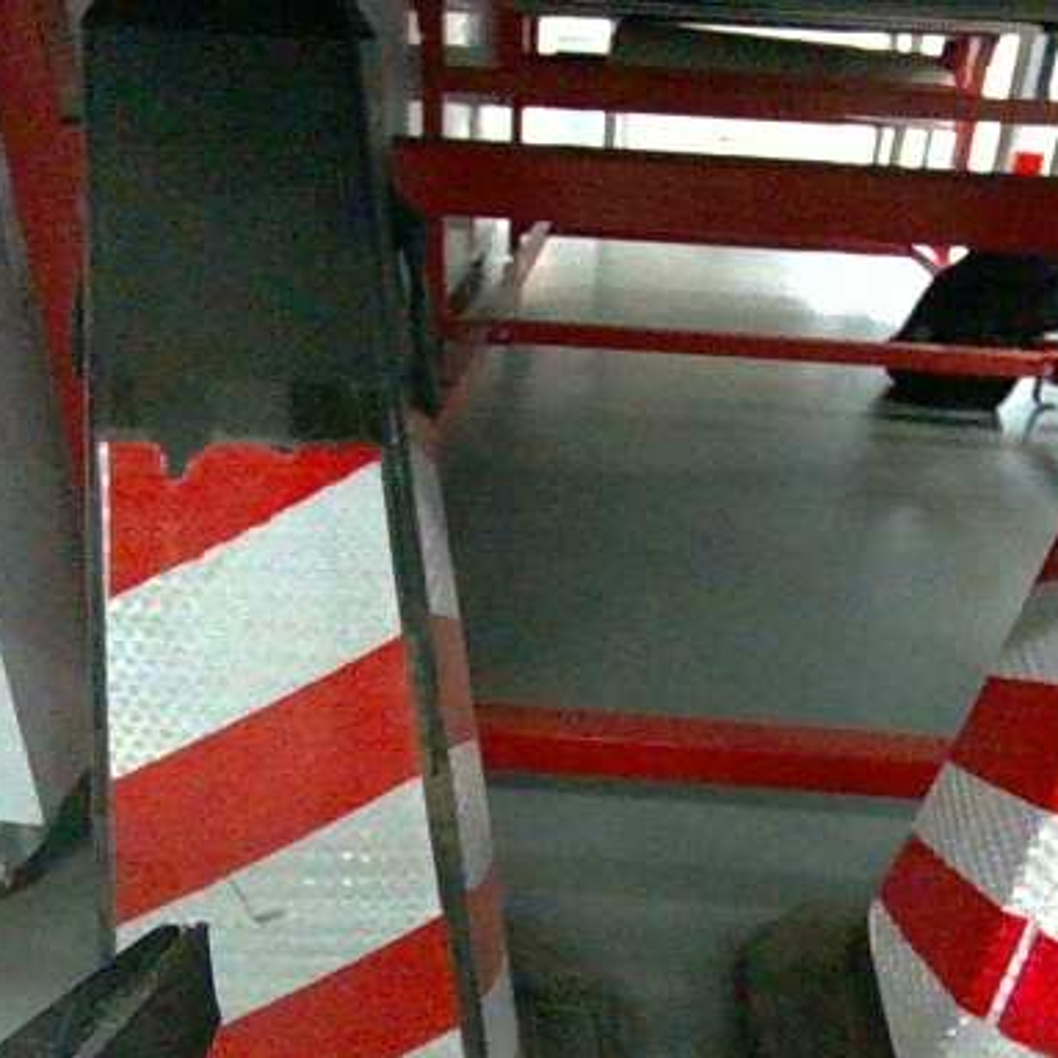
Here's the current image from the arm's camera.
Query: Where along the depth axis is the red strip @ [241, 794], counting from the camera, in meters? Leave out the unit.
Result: 0.433
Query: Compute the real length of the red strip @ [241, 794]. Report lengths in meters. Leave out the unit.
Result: 0.135
